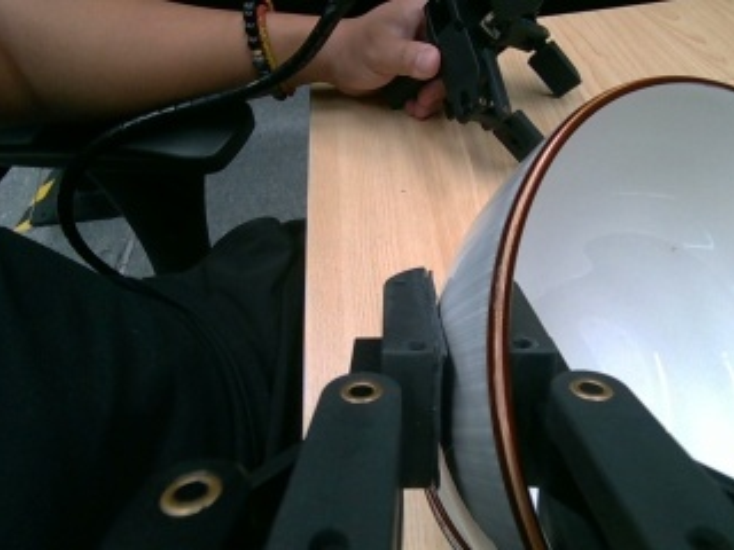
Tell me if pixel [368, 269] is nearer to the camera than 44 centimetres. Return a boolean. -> true
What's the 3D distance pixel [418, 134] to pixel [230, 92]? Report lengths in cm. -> Roughly 15.1 centimetres.
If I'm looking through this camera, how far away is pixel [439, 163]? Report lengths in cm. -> I'd estimate 35.6 centimetres.
